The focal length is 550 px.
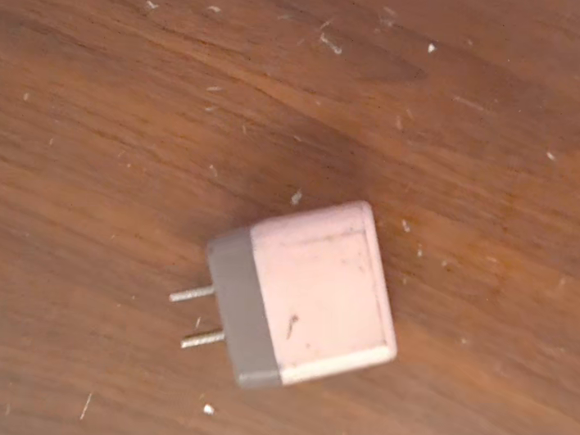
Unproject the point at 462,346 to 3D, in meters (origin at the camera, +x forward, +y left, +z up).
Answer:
(0.168, -0.054, -0.038)

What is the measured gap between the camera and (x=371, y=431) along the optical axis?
0.175 meters

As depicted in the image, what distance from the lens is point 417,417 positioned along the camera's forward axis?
0.173m

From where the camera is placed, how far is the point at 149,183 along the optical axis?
0.587ft

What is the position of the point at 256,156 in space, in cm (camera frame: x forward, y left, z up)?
(17.3, 1.0, 1.7)

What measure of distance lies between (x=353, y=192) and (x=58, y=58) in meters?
0.102

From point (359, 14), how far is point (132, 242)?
9.8 cm

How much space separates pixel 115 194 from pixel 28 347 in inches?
2.31

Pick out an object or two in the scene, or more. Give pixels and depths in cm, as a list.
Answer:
- tan plug [308, 296]: 14.7 cm

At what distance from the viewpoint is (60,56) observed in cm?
18.0

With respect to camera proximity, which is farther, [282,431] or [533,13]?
[282,431]

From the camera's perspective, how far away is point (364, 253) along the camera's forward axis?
0.146 meters

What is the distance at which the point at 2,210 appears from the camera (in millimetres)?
189

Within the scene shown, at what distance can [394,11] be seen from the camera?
16.2cm

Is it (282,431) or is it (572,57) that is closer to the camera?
(572,57)

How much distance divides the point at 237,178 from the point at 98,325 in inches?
2.60

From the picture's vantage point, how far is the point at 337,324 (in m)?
0.147
